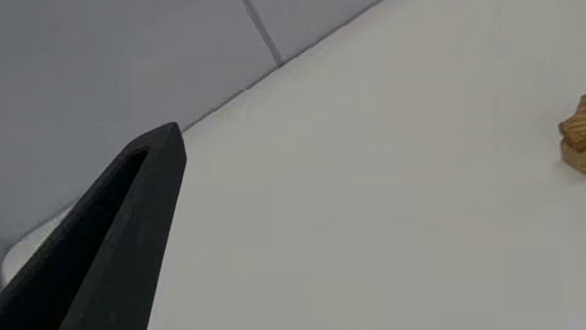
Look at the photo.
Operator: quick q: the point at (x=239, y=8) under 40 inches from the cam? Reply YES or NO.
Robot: YES
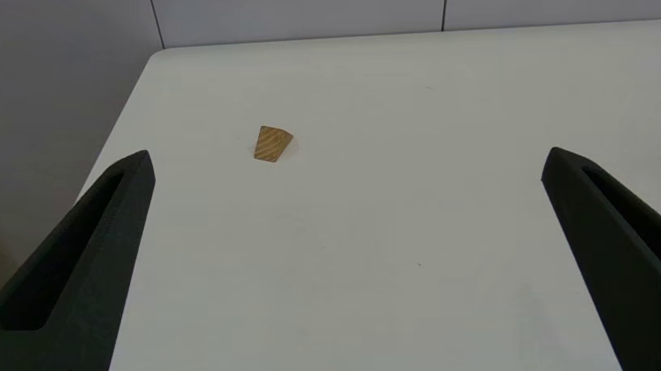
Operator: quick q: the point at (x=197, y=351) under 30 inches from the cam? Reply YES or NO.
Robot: YES
